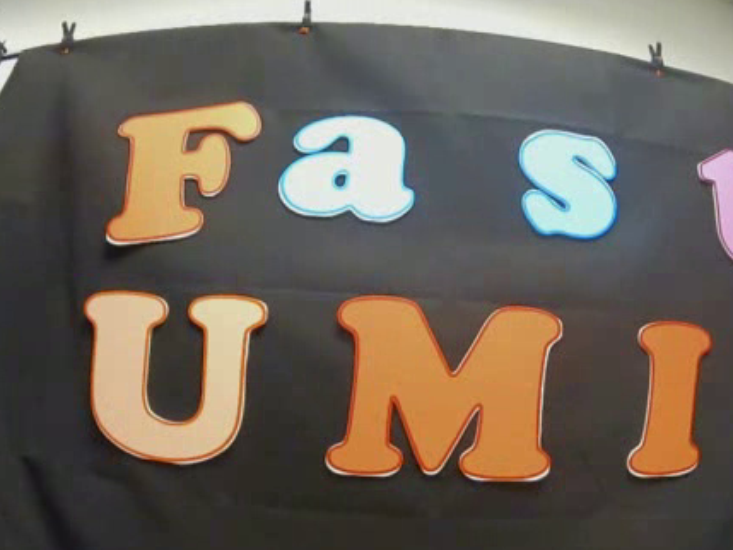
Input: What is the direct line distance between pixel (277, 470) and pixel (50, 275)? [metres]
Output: Roughly 0.560 metres.
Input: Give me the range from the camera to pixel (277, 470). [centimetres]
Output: 76.2 centimetres from the camera.
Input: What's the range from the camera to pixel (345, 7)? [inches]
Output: Somewhere near 43.4 inches.
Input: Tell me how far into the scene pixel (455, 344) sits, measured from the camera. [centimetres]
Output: The camera is 81.3 centimetres from pixel (455, 344).
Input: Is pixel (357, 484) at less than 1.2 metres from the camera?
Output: Yes.
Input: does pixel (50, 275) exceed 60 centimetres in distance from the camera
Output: Yes.
